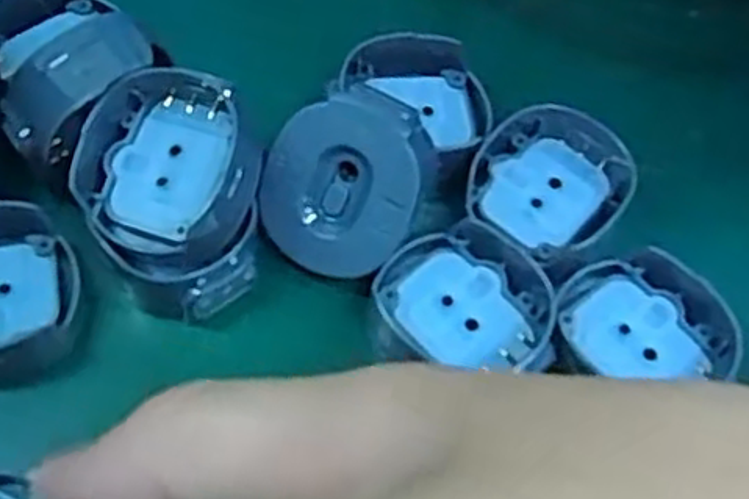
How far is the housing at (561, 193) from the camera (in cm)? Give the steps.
Endpoints: (484, 139), (615, 223)
Real span ≈ 2.6 cm
Span in pixels = √((615 − 484)² + (223 − 139)²) = 156 px
Focal length ≈ 990 px
Depth = focal length × real span ÷ span in pixels = 990 × 2.6 ÷ 156 = 16.5 cm
